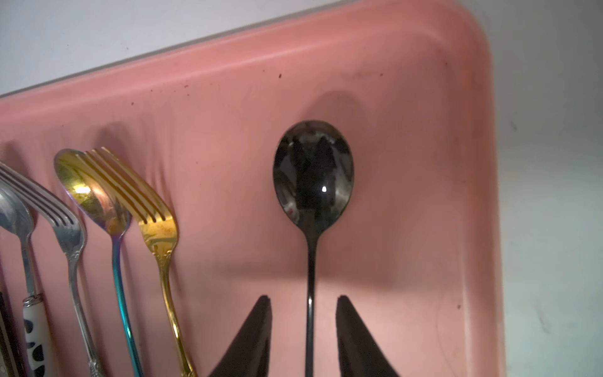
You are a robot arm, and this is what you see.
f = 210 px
If the robot picked up the silver fork at pixel (61, 221), it would carry it to the pink tray at pixel (424, 64) by moving it to the right in the frame.
Increasing the gripper's distance from the gold fork at pixel (157, 221) requires a lateral move to the right.
the silver fork at pixel (61, 221) is the destination; in depth from the camera, the pink tray at pixel (424, 64) goes farther
Vertical direction of the pink tray at pixel (424, 64) from the iridescent spoon at pixel (91, 196) in the frame: up
Toward the gold fork at pixel (157, 221), the pink tray at pixel (424, 64) must move in the image in this vertical direction: down.
the depth move for the silver fork at pixel (61, 221) to reach the black spoon at pixel (313, 173), relative to the camera, is closer
In image terms, to be aligned with the gripper, the iridescent spoon at pixel (91, 196) must travel to the right.
Carrying the black spoon at pixel (313, 173) to the pink tray at pixel (424, 64) means a horizontal move to the right in the frame.
